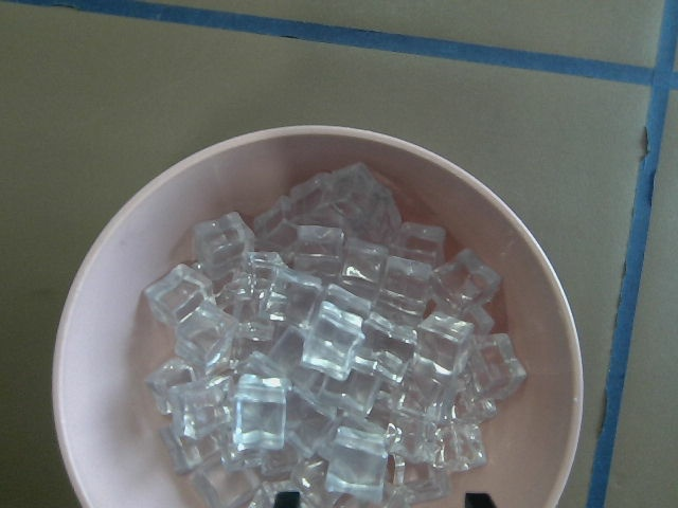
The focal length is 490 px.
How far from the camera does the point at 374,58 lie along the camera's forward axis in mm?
281

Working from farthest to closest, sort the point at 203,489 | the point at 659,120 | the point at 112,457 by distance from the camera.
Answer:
1. the point at 659,120
2. the point at 203,489
3. the point at 112,457

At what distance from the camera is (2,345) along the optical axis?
0.290 meters

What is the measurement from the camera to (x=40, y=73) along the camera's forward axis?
0.287 metres

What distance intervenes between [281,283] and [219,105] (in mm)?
124

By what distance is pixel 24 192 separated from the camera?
28.8cm

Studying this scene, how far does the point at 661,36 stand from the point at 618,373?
0.194 m

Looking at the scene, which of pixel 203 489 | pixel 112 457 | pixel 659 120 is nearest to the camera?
pixel 112 457

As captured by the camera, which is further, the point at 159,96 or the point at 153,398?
the point at 159,96

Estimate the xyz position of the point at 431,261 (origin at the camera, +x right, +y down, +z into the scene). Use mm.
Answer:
(42, 4, 227)

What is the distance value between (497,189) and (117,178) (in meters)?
0.221

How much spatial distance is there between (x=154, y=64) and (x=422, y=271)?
0.198 meters

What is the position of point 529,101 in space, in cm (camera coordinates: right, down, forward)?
(10.8, -8.6, 27.9)

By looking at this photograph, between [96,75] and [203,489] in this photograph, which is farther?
[96,75]

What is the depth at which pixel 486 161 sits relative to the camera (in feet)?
0.920

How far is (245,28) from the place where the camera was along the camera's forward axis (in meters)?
0.283

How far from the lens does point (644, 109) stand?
0.278 metres

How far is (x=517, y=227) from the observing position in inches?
7.18

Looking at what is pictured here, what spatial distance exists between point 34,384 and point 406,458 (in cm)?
22.2

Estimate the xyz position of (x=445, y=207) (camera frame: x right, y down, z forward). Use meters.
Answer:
(0.046, -0.020, 0.217)

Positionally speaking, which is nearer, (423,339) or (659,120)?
(423,339)

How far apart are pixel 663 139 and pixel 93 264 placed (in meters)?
0.301

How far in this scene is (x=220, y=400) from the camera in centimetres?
22.7
